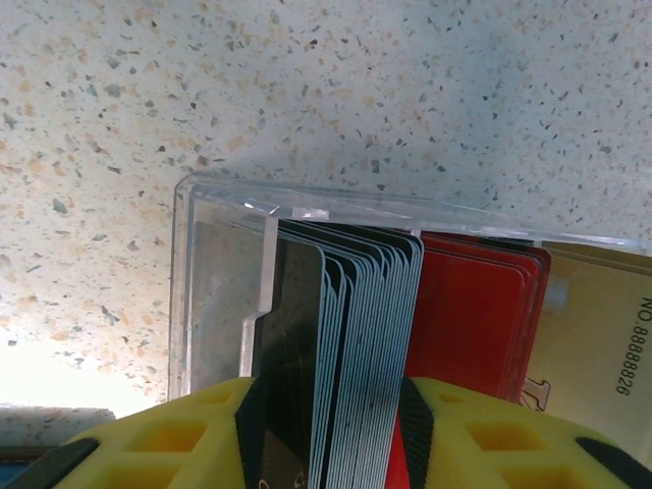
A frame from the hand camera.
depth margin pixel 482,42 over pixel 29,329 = 3 cm
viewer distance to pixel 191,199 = 12 cm
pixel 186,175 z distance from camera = 12 cm
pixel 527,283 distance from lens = 9 cm
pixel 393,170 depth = 14 cm
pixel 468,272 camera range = 10 cm
